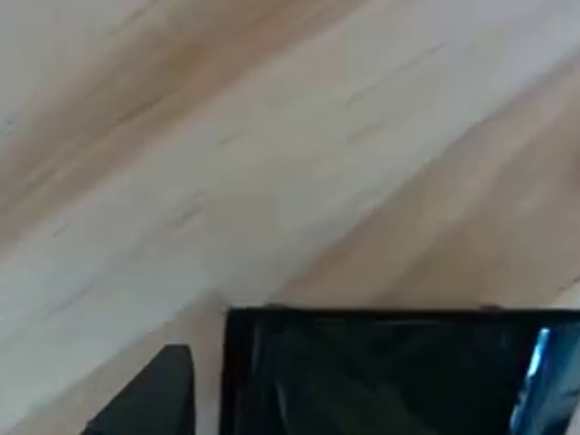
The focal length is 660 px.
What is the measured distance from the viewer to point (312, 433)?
8.7 centimetres

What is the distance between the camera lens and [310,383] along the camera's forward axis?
92mm

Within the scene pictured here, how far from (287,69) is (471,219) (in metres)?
0.04

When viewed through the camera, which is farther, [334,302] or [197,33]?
[334,302]

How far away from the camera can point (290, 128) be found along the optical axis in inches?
4.14

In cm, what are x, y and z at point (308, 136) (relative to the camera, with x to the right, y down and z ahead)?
(0.2, -1.3, 10.6)

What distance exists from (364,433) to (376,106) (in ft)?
0.17

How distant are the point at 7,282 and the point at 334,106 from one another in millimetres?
62

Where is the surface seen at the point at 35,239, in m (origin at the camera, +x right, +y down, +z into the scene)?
(-0.042, 0.004, 0.104)

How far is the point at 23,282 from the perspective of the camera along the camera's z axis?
0.11m

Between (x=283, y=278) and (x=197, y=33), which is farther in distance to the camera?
(x=283, y=278)

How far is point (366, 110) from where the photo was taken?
107mm

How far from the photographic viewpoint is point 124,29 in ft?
0.31

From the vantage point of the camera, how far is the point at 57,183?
10.1 centimetres

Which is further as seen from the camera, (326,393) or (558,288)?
(558,288)

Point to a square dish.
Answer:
[449,369]

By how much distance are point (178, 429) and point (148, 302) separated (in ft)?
0.14

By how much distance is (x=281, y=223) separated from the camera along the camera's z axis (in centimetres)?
11.2
